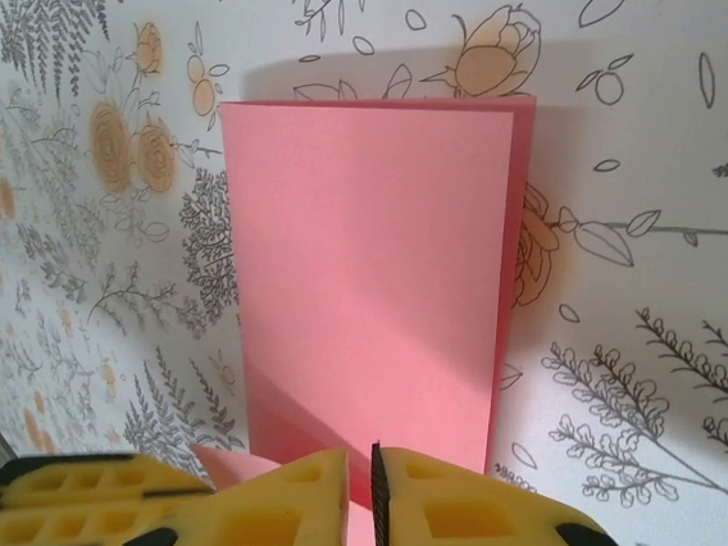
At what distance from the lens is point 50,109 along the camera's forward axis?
0.847 ft

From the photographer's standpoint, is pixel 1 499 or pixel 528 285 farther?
pixel 1 499

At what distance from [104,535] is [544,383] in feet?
0.39

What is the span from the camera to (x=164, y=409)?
0.787ft

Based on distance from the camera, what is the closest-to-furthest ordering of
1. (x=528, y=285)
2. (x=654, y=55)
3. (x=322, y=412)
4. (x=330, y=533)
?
(x=330, y=533) → (x=654, y=55) → (x=528, y=285) → (x=322, y=412)

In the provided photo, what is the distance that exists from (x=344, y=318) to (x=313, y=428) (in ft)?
0.14

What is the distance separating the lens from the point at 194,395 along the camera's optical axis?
8.54 inches

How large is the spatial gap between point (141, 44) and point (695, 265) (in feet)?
0.64

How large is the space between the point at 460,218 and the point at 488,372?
3.0 cm

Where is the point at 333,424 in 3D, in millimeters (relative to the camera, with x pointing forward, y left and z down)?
(127, 8, 39)

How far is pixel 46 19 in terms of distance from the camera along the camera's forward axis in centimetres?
23.9

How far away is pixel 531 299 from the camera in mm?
107

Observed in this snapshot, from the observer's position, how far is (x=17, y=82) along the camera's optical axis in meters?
0.28

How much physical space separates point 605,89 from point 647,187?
19 mm

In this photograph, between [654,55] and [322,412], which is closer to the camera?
[654,55]

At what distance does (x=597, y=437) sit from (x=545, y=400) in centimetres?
1.2

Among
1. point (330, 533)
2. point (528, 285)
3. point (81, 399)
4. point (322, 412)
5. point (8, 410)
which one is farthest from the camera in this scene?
point (8, 410)

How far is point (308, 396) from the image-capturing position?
13.0 cm

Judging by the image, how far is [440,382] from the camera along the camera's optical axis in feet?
0.33

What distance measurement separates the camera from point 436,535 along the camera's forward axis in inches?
2.76

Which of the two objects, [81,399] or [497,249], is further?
[81,399]

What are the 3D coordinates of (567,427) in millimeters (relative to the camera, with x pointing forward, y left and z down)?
(108, -44, 33)

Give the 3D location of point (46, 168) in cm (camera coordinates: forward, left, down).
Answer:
(28.0, 18.0, -5.9)
